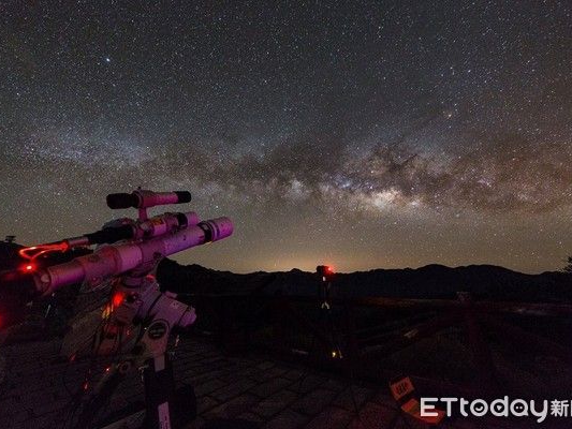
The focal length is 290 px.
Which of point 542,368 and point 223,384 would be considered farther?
point 542,368

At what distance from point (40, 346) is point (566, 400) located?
11.6 metres

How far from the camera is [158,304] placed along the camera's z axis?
272 cm

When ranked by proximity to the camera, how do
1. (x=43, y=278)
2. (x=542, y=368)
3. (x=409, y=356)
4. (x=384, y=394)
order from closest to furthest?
1. (x=43, y=278)
2. (x=384, y=394)
3. (x=542, y=368)
4. (x=409, y=356)

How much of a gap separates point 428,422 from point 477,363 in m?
1.07

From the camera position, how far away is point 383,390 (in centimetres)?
455

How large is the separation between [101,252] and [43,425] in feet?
11.8

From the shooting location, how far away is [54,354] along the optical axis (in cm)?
762

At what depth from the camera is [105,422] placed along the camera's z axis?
127 inches

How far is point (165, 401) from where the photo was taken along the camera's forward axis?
259 centimetres

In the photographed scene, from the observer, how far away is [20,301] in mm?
1519

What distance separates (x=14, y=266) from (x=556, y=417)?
5.56m

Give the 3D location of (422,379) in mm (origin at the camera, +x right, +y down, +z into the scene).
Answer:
(2057, 2486, 4359)

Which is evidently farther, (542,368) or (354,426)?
(542,368)

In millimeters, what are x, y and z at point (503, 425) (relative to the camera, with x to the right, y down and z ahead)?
(2623, 2540, 3452)

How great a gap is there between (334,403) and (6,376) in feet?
21.1

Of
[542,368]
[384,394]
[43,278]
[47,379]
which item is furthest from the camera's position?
[542,368]

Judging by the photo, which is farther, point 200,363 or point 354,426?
point 200,363

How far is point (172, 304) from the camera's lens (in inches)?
109

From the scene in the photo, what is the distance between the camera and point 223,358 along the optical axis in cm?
686

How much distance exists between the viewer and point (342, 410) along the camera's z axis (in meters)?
4.04

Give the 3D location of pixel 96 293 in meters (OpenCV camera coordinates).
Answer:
(-1.77, 0.74, 2.80)

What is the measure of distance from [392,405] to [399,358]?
685cm
